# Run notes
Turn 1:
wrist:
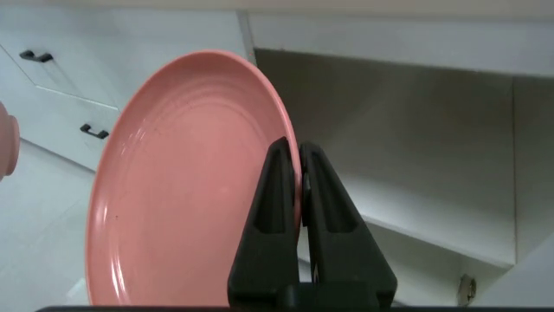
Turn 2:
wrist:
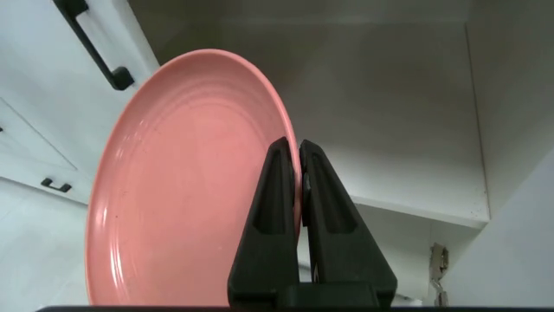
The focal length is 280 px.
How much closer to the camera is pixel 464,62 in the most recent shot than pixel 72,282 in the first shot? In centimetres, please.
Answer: 46.8
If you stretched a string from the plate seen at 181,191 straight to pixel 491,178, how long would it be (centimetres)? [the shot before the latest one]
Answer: 52.2
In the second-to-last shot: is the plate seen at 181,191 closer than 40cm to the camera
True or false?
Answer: True.
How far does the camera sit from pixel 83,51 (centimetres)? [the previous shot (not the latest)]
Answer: 50.7
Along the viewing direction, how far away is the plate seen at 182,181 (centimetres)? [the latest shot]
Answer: 16.6
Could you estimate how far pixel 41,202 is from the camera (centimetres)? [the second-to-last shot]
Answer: 121.6
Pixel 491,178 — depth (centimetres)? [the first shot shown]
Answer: 47.2
